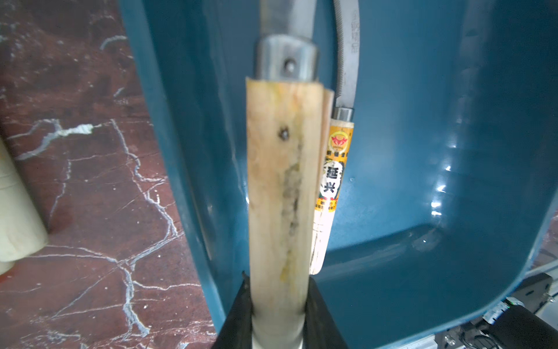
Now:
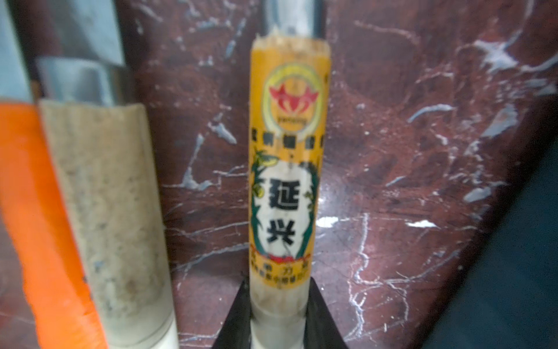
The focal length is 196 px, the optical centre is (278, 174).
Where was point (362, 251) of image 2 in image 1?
[128, 151]
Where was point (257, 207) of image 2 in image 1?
moved
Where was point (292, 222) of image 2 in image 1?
moved
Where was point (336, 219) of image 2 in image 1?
[91, 126]
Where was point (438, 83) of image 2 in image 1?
[106, 23]
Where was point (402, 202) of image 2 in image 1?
[134, 107]
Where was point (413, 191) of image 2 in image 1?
[138, 98]
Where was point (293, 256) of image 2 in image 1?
moved
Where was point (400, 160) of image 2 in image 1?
[112, 76]
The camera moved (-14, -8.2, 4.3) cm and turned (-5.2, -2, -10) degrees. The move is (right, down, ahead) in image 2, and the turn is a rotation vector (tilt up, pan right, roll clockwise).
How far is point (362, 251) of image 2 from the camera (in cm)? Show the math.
In image 1: (128, 151)
Lens distortion: small
Corrected for the turn = (128, 151) rotated by (5.2, 2, 10) degrees = (143, 108)
Disparity in x = 143 − 362 = -219 px
Pixels from centre = 143 − 278 = -135 px
Depth = (focal length × move right − pixels from centre × move ahead) / disparity = (196 × (-14) − (-135) × 4.3) / (-219) = (-2744 − (-580.5)) / (-219) = -2163.5 / (-219) = 9.9 cm
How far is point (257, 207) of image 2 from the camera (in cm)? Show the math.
In image 1: it moved, so can't triangulate
Estimated depth ≈ 5.7 cm
